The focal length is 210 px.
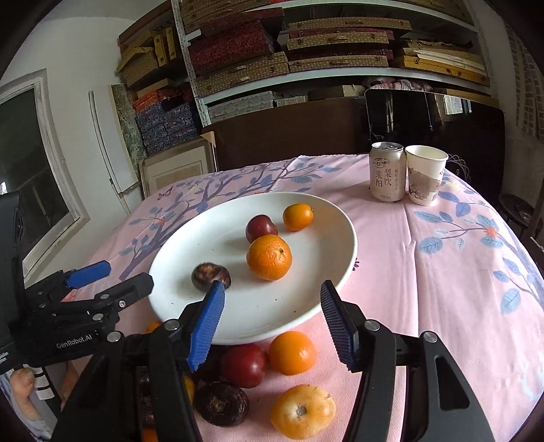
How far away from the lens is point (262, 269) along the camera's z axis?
0.684 feet

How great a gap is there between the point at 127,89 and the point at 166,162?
0.764 meters

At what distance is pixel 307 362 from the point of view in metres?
0.130

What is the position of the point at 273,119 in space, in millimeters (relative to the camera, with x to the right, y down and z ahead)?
(1, -598, 1005)

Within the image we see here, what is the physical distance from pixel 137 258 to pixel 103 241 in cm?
20.6

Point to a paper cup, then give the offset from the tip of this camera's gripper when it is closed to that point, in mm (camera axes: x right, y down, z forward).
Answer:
(425, 174), offset (221, -120, 110)

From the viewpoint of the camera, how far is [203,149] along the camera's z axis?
1.111 meters

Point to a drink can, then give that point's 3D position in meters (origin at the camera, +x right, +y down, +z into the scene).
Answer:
(388, 171), at (0.174, -0.092, 0.275)

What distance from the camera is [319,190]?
1.253ft

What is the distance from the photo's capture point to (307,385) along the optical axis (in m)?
0.110

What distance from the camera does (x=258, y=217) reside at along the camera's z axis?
0.265 m

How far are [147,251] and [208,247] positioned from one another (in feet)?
0.491

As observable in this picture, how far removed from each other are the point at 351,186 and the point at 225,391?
0.373 metres

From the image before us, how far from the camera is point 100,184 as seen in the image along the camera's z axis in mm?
998

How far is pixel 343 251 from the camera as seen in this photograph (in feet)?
0.684

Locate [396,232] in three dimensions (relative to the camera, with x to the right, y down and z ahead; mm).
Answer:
(163, 1, 244)

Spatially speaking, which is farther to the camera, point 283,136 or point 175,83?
point 175,83

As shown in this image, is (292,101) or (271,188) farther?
(292,101)

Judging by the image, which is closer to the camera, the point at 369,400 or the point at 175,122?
the point at 369,400
